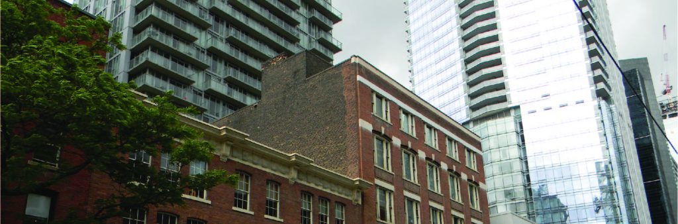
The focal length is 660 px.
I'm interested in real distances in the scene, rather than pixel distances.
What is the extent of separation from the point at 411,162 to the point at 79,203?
25.4 metres

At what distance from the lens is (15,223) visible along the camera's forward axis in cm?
2162

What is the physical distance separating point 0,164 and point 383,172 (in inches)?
1056

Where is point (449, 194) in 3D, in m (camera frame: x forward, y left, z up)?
(48.03, -8.05, -6.02)

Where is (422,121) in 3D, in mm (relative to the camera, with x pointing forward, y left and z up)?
(47562, -6055, -694)

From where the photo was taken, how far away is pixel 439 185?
47312 millimetres

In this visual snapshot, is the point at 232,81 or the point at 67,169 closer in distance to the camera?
the point at 67,169

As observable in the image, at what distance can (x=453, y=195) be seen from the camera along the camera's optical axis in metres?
48.9

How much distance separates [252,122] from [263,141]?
7.92 feet

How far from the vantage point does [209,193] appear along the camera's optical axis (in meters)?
28.8

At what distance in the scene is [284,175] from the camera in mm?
33188

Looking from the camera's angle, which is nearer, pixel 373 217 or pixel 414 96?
pixel 373 217

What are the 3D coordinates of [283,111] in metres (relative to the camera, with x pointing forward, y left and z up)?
(44.34, 3.77, 0.02)

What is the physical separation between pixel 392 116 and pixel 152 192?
2614cm

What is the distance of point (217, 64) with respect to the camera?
79.0 metres

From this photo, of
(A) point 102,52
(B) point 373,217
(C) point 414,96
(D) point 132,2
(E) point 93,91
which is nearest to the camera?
(E) point 93,91

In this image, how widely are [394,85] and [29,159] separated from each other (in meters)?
27.1

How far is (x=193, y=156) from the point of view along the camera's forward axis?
20281 millimetres

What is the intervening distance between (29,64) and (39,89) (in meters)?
0.70

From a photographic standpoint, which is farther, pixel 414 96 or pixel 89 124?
pixel 414 96

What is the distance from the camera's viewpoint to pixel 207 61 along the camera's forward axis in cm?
7706

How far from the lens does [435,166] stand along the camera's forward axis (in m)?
47.5

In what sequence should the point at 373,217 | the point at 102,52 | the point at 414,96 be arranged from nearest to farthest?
the point at 102,52 → the point at 373,217 → the point at 414,96
